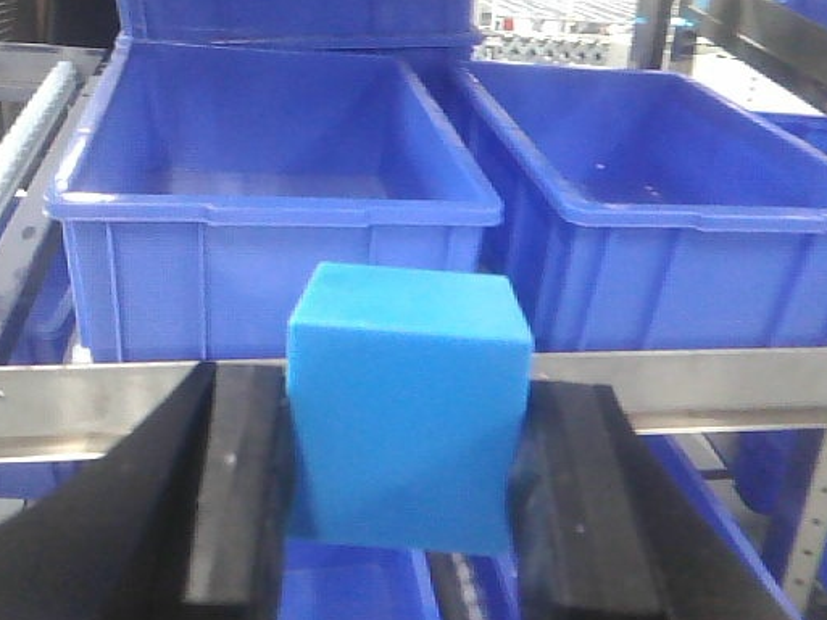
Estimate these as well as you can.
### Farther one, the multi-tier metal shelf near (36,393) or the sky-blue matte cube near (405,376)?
multi-tier metal shelf

